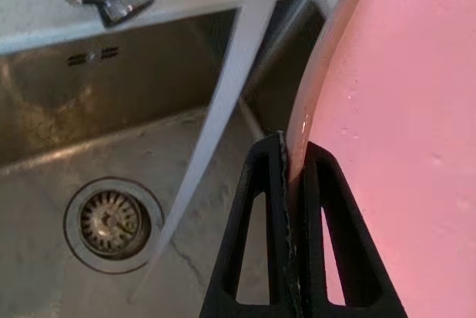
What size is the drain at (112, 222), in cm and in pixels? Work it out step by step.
True span ≈ 11.3 cm
Opposite edges: (93, 269), (129, 181)
Span in pixels = √((129 − 93)² + (269 − 181)²) = 95 px
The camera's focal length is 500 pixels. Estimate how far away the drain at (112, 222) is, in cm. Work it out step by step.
Distance from the camera = focal length × true span ÷ span in pixels = 500 × 11.3 ÷ 95 = 59.5 cm
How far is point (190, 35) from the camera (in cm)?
52.0
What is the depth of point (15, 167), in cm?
57.0
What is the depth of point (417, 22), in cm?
16.0
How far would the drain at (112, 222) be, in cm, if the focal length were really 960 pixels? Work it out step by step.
Distance from the camera = focal length × true span ÷ span in pixels = 960 × 11.3 ÷ 95 = 114.2 cm
